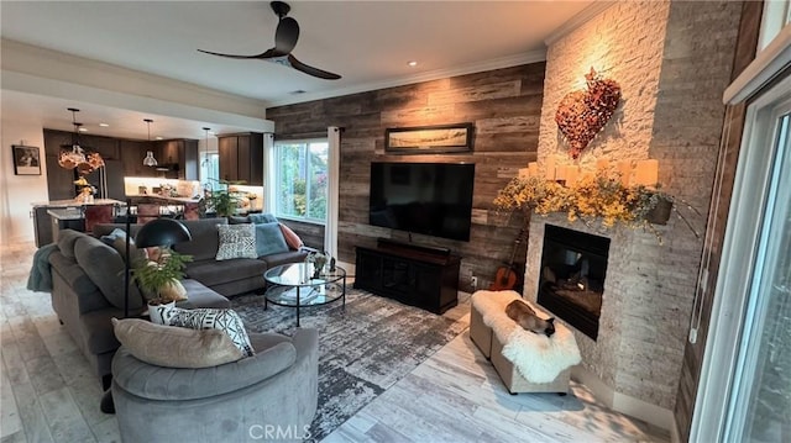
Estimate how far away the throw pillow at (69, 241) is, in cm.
279.5
